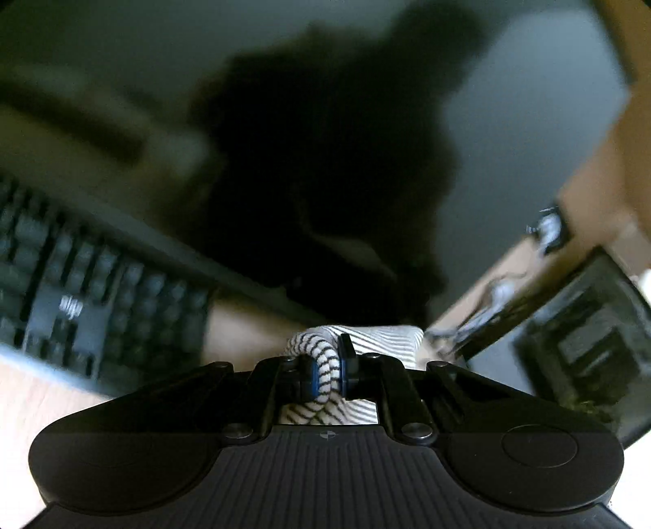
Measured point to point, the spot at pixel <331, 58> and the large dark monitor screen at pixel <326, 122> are 1.4 inches apart.
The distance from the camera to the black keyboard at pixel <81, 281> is 5.4 inches.
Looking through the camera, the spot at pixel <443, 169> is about 6.9 inches away.
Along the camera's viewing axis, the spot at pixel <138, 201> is 6.3 inches out.
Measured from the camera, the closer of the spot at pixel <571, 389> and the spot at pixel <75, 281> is the spot at pixel <75, 281>.
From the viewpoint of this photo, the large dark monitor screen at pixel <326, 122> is 5.8 inches away.
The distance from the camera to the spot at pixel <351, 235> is 8.0 inches.
